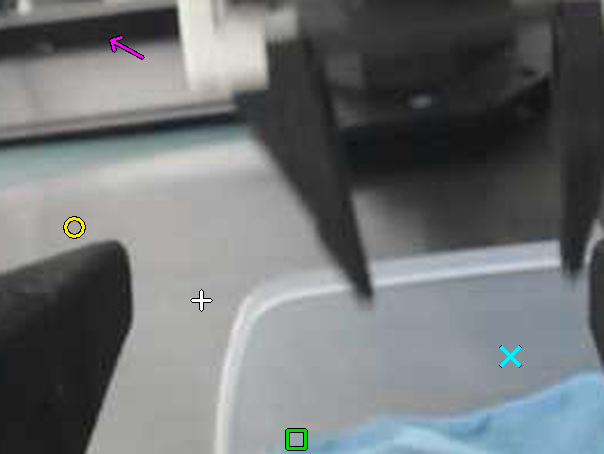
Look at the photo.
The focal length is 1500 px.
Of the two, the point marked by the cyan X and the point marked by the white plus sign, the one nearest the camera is the point marked by the cyan X.
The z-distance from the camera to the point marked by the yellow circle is 74.9 centimetres.
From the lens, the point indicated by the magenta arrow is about 94.0 centimetres away.
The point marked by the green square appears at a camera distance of 55.9 centimetres.
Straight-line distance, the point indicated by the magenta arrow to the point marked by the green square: 44.4 centimetres.
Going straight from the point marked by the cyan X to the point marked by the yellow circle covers 26.2 centimetres.
